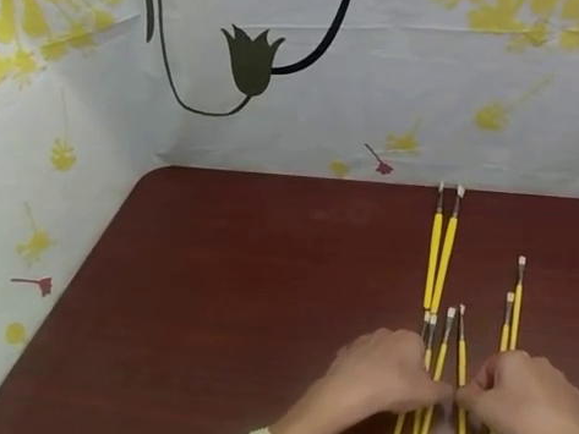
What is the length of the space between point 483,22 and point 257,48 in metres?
0.247

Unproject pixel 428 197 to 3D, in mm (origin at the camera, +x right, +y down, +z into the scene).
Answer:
(187, -28, 768)

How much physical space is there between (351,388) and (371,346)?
5.6 cm

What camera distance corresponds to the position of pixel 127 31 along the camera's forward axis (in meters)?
0.702

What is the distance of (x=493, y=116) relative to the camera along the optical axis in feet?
2.153

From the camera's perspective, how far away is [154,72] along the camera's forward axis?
0.753 metres

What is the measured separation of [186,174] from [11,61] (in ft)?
0.981

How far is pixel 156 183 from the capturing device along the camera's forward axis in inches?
34.53

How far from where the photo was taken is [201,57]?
0.691 m

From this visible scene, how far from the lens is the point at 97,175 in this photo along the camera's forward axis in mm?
782

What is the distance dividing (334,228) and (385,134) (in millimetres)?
152

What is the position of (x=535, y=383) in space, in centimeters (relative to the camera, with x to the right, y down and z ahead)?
(20.8, 15.6, 48.6)

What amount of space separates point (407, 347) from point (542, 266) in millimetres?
239

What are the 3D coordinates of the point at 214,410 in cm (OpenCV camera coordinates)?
(-7.4, 21.8, 62.6)

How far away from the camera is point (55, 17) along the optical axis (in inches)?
25.16

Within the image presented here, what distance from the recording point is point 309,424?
0.468 meters

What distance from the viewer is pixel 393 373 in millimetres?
505
